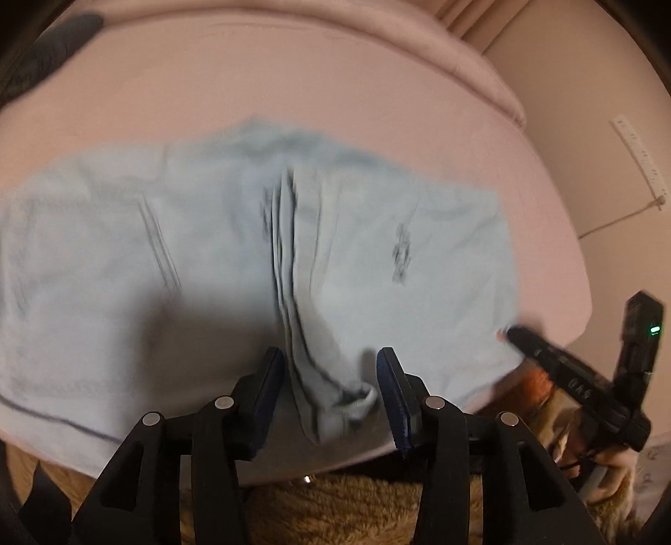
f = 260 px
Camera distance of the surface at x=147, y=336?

~94 mm

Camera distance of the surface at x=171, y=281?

~105 mm

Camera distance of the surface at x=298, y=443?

~106 mm

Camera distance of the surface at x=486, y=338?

~179 mm

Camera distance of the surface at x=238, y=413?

~70 mm

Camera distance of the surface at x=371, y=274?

~148 mm

